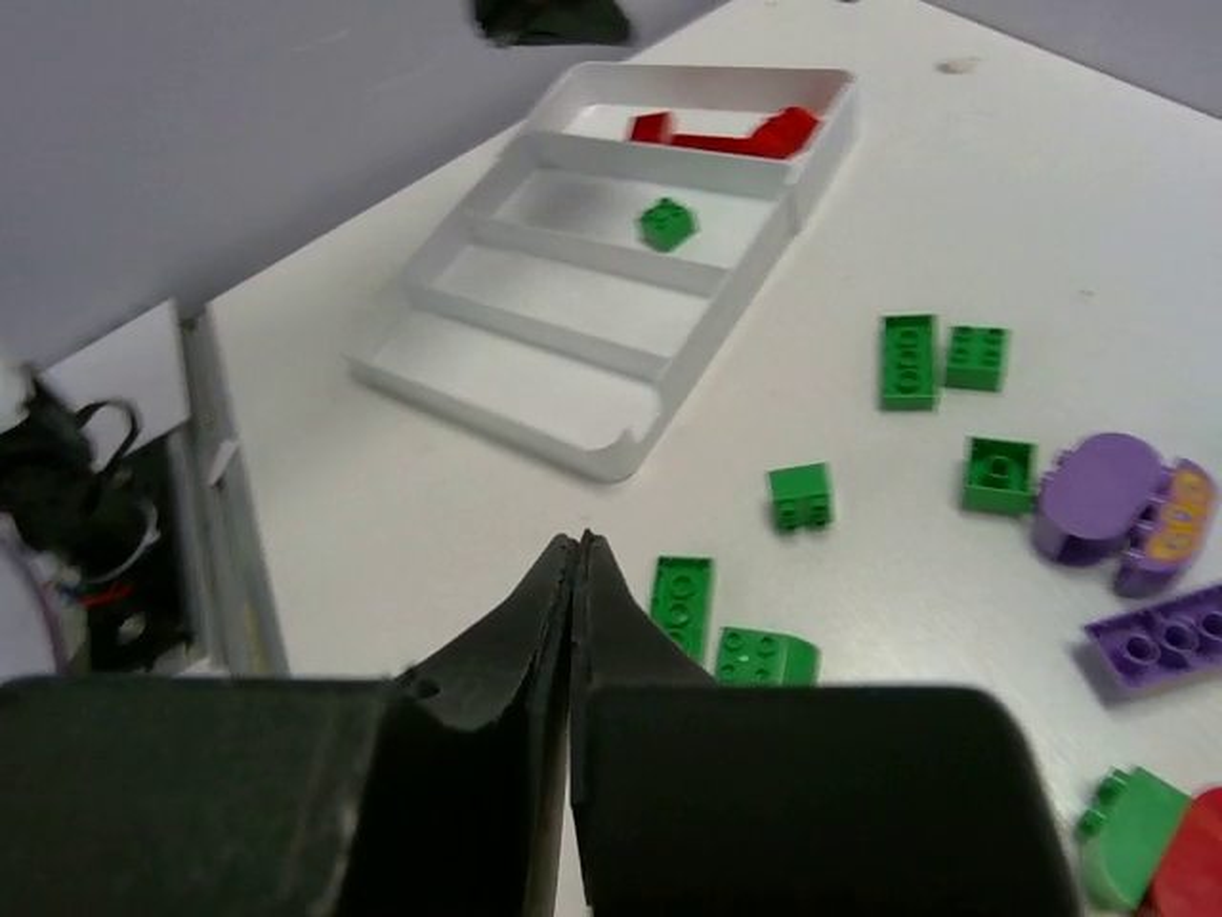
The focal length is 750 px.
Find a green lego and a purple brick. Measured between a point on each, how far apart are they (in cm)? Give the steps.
Green lego: at (1127, 830), depth: about 27.5 cm
Purple brick: at (1156, 644), depth: about 31.6 cm
Gap in the image plane: about 7.2 cm
Depth gap = 31.6 - 27.5 = 4.1 cm
Total distance = sqrt(gap in the image plane^2 + depth gap^2) = sqrt(7.2^2 + 4.1^2) = 8.3 cm
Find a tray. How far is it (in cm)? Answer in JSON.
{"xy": [531, 323], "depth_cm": 53.7}
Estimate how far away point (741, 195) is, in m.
0.57
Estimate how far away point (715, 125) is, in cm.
63.8
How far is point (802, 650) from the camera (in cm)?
36.2
